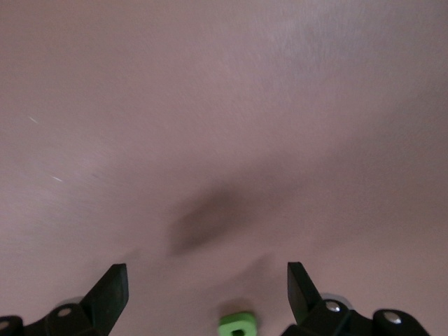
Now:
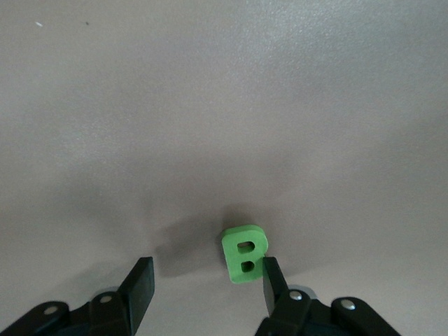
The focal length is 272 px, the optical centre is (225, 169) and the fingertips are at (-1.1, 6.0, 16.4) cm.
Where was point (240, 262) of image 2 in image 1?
out of view
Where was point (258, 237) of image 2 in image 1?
[248, 326]
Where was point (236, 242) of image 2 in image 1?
[230, 330]
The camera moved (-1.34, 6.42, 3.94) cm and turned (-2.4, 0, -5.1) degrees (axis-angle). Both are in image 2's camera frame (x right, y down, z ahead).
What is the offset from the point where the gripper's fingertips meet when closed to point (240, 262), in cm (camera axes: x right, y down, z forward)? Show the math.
Match in image 1: out of view, so can't triangulate
Depth ≈ 15.3 cm
Right of the camera = (x - centre x) · depth / focal length = (240 - 225) · 15.3 / 272 = 0.8 cm
Down from the camera = (y - centre y) · depth / focal length = (262 - 169) · 15.3 / 272 = 5.2 cm
Offset = (right, down, depth) - fingertips = (0.8, 5.2, 15.3) - (-1.1, 6.0, 16.4) = (1.9, -0.8, -1.1) cm
Would the fingertips close on that exact spot? yes
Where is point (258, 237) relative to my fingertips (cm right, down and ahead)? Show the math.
Match in image 1: (248, 326)
Lens distortion: small
Without the rotation = (248, 326) rotated by (2.4, 0, 5.1) degrees = (234, 313)
Parallax in y = 313 - 237 = 76 px
Pixels from centre = 313 - 169 = 144 px
Depth = (focal length · move down - pixels from centre · move ahead) / parallax = (272 · 6.42 - 144 · 3.94) / 76 = (1746.24 - 567.36) / 76 = 1178.88 / 76 = 15.5 cm
Right of the camera = (x - centre x) · depth / focal length = (258 - 225) · 15.5 / 272 = 1.9 cm
Down from the camera = (y - centre y) · depth / focal length = (237 - 169) · 15.5 / 272 = 3.9 cm
Offset = (right, down, depth) - fingertips = (1.9, 3.9, 15.5) - (-1.1, 6.0, 16.4) = (3.0, -2.1, -0.9) cm
Would the fingertips close on that exact spot? no
